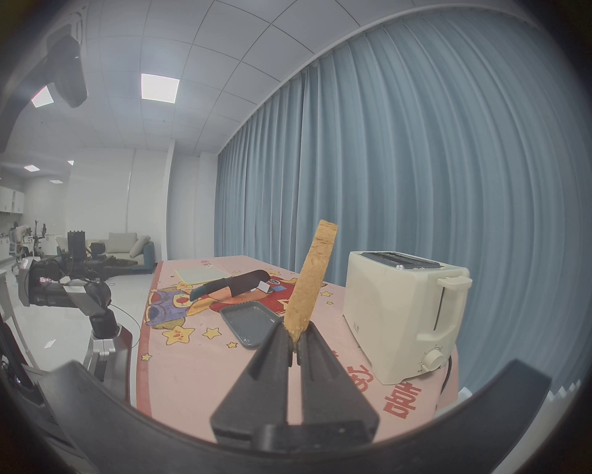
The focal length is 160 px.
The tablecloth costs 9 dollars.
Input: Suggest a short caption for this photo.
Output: Robot gripper holding bread beside a toaster
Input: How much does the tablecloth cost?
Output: The tablecloth costs 9 dollars.
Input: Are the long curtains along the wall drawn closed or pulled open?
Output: The curtains are drawn closed.
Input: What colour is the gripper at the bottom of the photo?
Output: Black
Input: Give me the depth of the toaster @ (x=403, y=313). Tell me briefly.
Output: The toaster @ (x=403, y=313) is at a depth of 0.16 m.
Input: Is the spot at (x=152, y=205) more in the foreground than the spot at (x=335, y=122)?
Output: No
